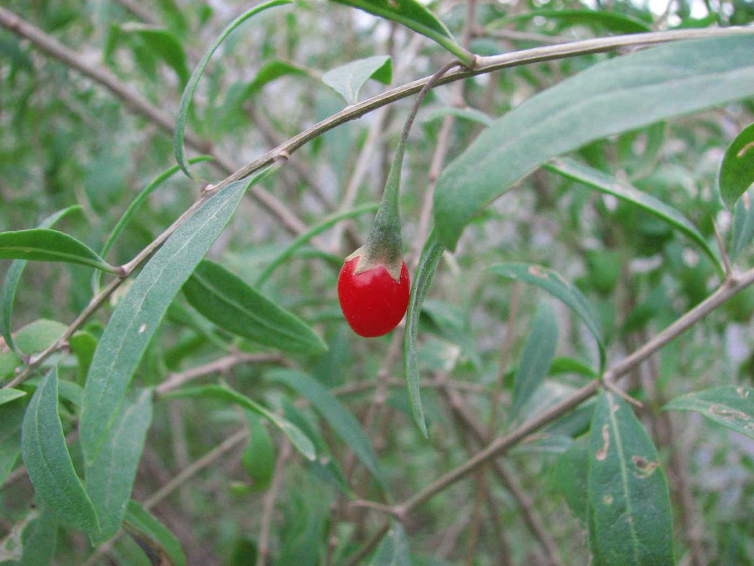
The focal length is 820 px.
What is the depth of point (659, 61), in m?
0.083
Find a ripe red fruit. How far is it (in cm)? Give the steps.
Position in the image: (371, 297)
Edges: (346, 258), (393, 328)
Size in pixels = sqrt((393 - 346)^2 + (328 - 258)^2) = 84 px
True size: about 1.1 cm
Distance from the camera = focal length * true size / size in pixels = 820 * 1.1 / 84 = 10.7 cm
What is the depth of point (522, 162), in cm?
7.8
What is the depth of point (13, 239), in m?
0.102
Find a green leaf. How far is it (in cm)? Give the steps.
Position in the image: (147, 312)
Edges: (81, 446), (265, 170)
Size in pixels = sqrt((265 - 81)^2 + (446 - 170)^2) = 332 px
True size: about 3.8 cm
Distance from the camera = focal length * true size / size in pixels = 820 * 3.8 / 332 = 9.4 cm
